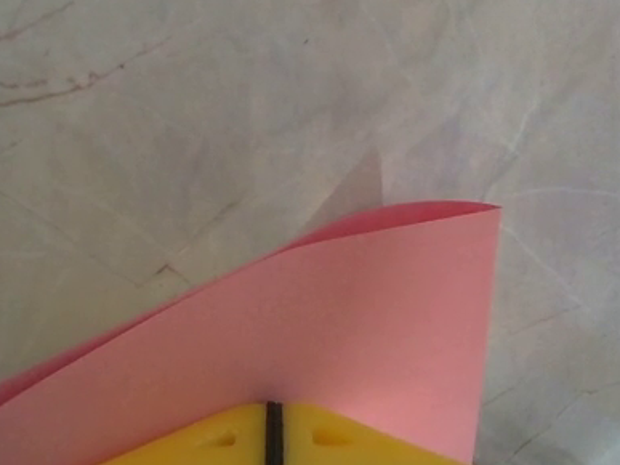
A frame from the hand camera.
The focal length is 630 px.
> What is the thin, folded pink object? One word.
Paper
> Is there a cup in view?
No, there is no cup in view.
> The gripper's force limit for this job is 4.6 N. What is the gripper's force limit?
4.6 N
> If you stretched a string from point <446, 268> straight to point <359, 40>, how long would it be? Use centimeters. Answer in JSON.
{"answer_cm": 4}
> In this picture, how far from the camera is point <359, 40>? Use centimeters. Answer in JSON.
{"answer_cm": 7}
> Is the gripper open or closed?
Closed or nearly closed
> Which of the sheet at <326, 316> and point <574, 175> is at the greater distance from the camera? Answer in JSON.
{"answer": "point <574, 175>"}
